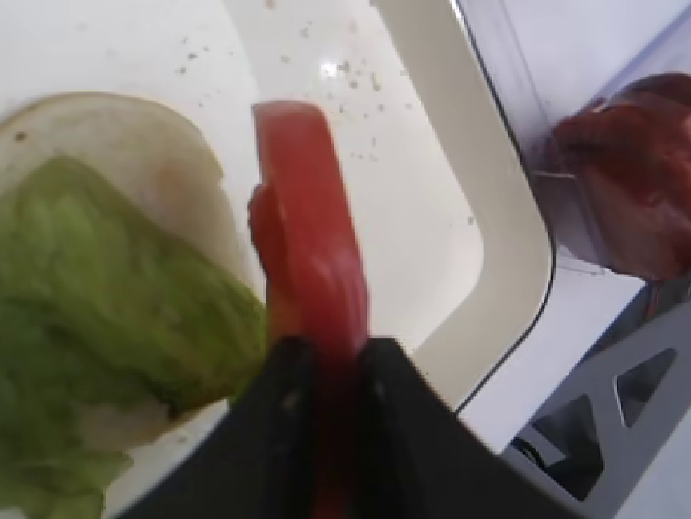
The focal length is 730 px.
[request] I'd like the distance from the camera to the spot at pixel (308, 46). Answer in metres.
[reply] Its depth is about 0.211 metres.
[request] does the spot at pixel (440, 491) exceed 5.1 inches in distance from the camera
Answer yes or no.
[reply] no
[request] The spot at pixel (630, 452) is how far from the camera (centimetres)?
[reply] Somewhere near 43.6 centimetres.
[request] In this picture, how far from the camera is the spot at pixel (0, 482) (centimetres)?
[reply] Somewhere near 16.9 centimetres.
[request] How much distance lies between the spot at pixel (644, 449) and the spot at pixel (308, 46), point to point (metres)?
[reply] Looks like 0.332 metres.
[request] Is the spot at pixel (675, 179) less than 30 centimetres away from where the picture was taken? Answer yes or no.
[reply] yes
